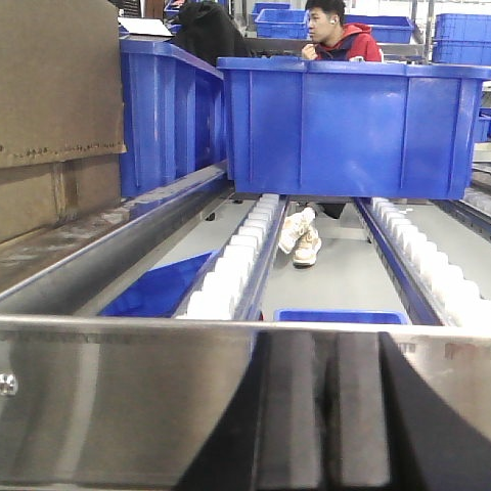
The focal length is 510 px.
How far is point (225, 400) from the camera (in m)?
0.20
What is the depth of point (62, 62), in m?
0.42
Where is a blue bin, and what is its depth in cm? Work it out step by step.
Pixel: (335, 128)
Edges: (227, 123), (472, 134)
Size in the image = √((472 − 227)² + (134 − 123)²) = 245 px
Actual size ≈ 32.1 cm
Distance from the camera = focal length × actual size ÷ size in the image = 510 × 32.1 ÷ 245 = 66.8 cm
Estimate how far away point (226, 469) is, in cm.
7.0
